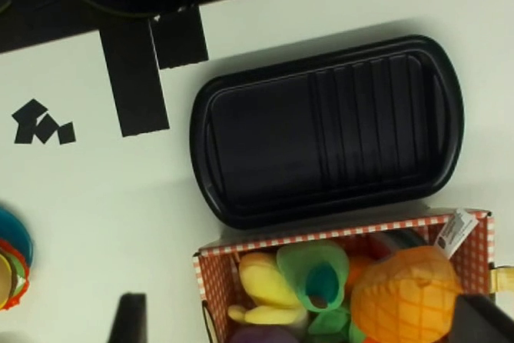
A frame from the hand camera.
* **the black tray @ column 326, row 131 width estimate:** 15.6 cm
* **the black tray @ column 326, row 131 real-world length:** 25.8 cm
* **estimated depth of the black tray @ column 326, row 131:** 56.5 cm
